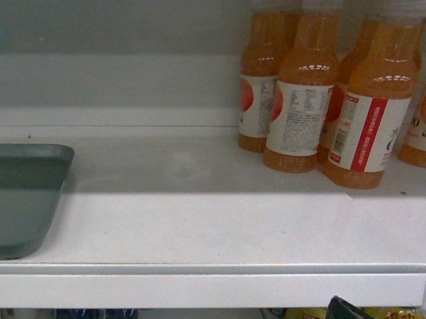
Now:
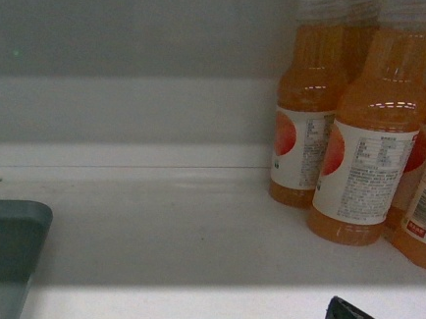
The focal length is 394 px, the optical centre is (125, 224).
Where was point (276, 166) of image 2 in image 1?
[241, 121]
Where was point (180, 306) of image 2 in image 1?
[165, 203]
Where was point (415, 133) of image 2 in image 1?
[330, 87]
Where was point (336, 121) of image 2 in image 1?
[277, 80]
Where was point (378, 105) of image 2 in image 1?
[304, 67]
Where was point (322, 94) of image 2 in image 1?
[271, 63]
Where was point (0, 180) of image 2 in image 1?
[29, 136]
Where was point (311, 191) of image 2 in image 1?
[265, 137]
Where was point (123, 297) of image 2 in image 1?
[126, 199]
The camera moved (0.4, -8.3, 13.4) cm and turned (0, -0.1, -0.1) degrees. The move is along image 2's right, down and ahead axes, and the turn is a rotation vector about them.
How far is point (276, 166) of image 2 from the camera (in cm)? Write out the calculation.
Same point in image 1: (241, 121)
Lens distortion: small
Without the rotation = (241, 121) rotated by (0, 0.1, 0.1) degrees = (242, 121)
Disparity in y = 121 - 166 = -45 px
Pixels from centre = 121 - 224 = -103 px
Depth = (focal length × move down - pixels from centre × move ahead) / disparity = (394 × (-8.3) - (-103) × 13.4) / (-45) = (-3270.2 - (-1380.2)) / (-45) = -1890 / (-45) = 42.0 cm
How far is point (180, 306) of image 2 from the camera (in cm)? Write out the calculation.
Same point in image 1: (165, 203)
Lens distortion: small
Without the rotation = (165, 203) rotated by (0, 0.1, 0.1) degrees = (166, 203)
Disparity in y = 203 - 306 = -103 px
Pixels from centre = 203 - 224 = -21 px
Depth = (focal length × move down - pixels from centre × move ahead) / disparity = (394 × (-8.3) - (-21) × 13.4) / (-103) = (-3270.2 - (-281.4)) / (-103) = -2988.8 / (-103) = 29.0 cm
